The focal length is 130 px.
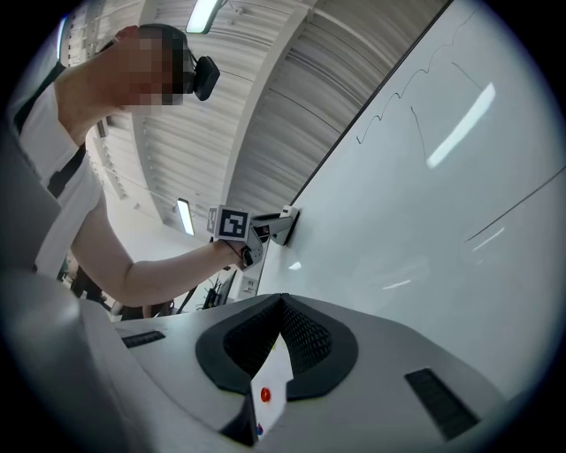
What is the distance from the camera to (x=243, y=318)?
69mm

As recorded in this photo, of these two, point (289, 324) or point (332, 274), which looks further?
point (332, 274)

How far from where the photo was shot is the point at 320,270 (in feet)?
0.656

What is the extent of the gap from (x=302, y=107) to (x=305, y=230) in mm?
1451

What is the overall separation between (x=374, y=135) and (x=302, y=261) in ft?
0.865

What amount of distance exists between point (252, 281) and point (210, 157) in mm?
2761

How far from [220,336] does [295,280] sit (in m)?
0.228

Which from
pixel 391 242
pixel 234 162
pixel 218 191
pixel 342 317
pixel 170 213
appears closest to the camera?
pixel 342 317

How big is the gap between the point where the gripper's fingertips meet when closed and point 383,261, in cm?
10.5

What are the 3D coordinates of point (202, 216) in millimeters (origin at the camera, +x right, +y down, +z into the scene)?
(-1675, -198, 2560)

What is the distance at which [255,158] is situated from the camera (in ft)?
5.310

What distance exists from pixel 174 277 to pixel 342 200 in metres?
0.361

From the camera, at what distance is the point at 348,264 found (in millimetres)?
150

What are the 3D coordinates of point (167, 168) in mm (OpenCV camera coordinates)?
(-1928, -960, 1719)

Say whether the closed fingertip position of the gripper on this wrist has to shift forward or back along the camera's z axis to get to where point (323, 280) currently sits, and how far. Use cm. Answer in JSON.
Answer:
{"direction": "forward", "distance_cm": 7.8}

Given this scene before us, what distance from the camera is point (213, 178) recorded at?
6.047ft

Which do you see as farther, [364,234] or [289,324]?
[364,234]

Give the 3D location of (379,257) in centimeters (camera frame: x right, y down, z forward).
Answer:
(9.5, 3.2, 11.2)

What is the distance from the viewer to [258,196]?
2.129 meters

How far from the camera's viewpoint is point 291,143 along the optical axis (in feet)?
4.647

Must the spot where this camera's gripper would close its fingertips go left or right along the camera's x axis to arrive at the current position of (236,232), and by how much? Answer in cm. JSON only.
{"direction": "left", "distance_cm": 8.4}

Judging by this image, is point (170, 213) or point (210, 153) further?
point (170, 213)

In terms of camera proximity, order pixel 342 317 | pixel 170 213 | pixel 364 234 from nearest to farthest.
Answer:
pixel 342 317, pixel 364 234, pixel 170 213

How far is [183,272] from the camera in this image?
23.6cm

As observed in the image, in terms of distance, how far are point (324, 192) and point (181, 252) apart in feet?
11.102

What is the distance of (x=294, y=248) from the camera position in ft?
1.083

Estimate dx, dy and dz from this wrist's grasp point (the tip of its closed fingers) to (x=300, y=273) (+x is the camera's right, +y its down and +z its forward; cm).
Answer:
(4.2, 4.3, 14.9)
